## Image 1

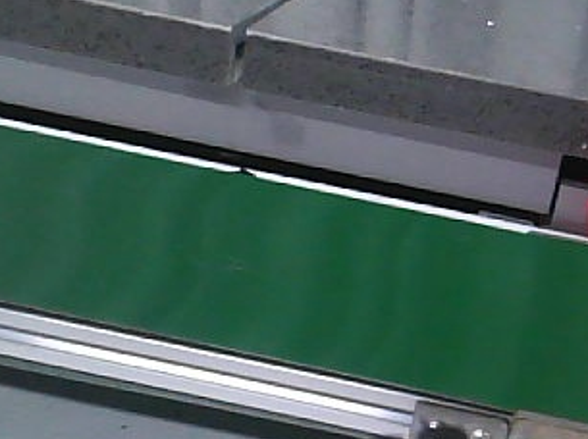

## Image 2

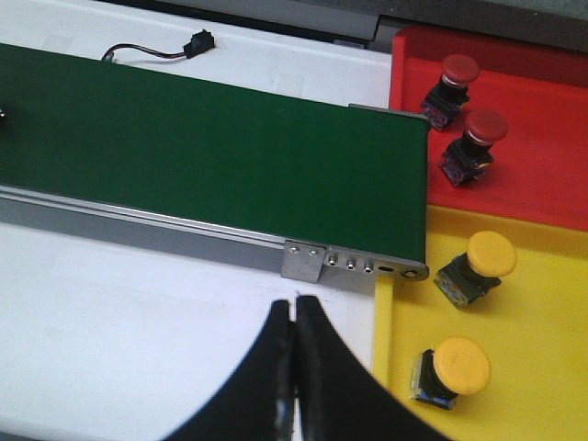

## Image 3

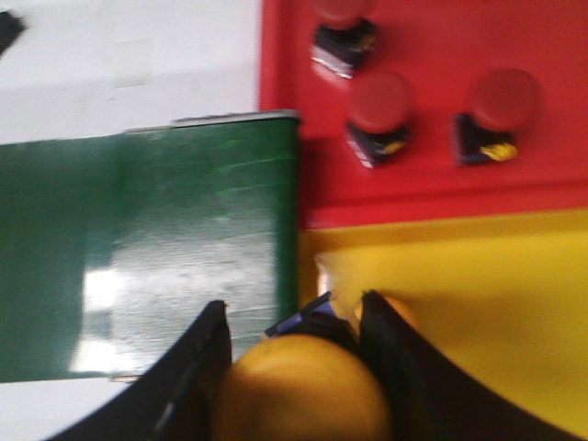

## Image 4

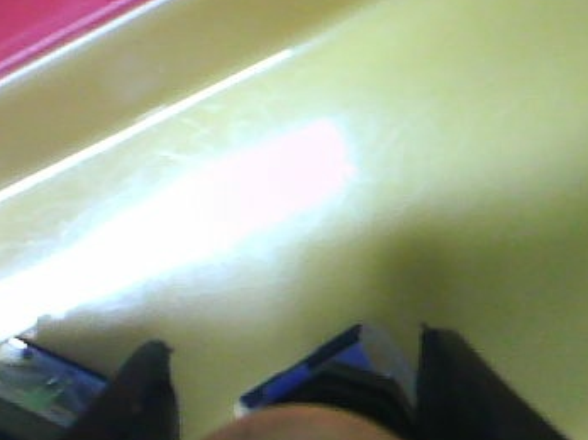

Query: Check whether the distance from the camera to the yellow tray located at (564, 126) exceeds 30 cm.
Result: No
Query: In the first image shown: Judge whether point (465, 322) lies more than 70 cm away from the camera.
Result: No
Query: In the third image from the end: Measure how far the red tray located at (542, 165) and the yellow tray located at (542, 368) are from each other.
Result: 22.1 cm
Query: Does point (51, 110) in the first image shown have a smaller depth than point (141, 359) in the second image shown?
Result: No
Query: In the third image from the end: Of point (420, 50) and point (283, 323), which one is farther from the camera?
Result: Point (420, 50)
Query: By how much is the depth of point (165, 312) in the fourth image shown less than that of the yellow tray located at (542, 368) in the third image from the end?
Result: 20.0 cm
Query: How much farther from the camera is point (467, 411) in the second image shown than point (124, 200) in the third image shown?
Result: 7.7 cm
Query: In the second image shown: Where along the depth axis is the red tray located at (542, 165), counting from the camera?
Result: 49.3 cm
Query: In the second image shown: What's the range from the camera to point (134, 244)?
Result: 41.7 cm
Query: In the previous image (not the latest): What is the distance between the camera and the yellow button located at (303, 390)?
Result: 8.6 cm
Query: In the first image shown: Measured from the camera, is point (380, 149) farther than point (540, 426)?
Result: Yes
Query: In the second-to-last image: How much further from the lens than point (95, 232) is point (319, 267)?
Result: 4.3 cm
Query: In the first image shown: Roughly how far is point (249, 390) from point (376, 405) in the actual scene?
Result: 4.5 cm
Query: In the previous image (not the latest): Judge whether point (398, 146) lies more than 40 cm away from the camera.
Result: No
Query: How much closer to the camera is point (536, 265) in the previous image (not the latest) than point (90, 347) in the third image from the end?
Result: 6.1 cm
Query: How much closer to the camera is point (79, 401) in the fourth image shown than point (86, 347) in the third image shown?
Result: 9.6 cm
